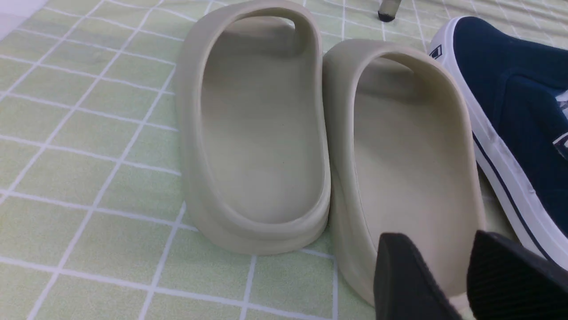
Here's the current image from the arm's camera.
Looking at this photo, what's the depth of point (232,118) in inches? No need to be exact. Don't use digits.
ten inches
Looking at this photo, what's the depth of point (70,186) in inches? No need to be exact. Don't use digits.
eight inches
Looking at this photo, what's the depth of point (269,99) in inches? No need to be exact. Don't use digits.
eleven inches
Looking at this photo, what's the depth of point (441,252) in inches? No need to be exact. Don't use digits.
nine inches
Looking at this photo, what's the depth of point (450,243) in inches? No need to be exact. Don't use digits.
nine inches
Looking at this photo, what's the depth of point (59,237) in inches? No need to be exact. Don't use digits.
seven inches
